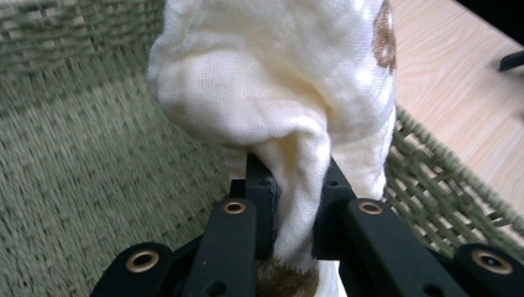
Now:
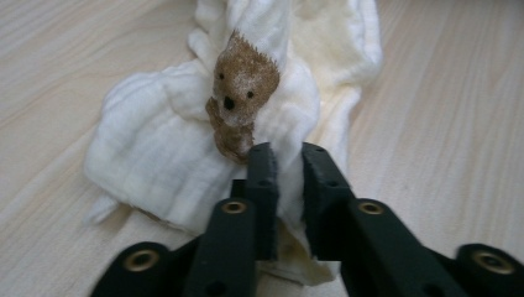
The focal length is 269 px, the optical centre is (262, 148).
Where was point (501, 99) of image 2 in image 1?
out of view
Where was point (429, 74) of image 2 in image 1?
[523, 140]
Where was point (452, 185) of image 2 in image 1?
out of view
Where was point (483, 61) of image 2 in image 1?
out of view
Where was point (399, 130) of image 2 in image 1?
[506, 156]
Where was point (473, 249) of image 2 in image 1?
on the gripper
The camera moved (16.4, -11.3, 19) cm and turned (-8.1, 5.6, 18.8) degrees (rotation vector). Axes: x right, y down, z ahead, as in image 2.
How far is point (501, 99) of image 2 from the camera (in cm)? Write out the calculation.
In image 1: out of view, so can't triangulate
Estimated depth ≈ 15.7 cm
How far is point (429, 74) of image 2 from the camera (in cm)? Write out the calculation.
In image 1: (523, 140)
Lens distortion: small
Without the rotation = (523, 140) rotated by (8.1, -5.6, -18.8) degrees = (463, 28)
Disparity in y = 28 - 74 = -46 px
Pixels from centre = 28 - 148 = -120 px
Depth = (focal length * move down - pixels from centre * move ahead) / disparity = (269 * (-11.3) - (-120) * 19) / (-46) = (-3039.7 - (-2280)) / (-46) = -759.7 / (-46) = 16.5 cm
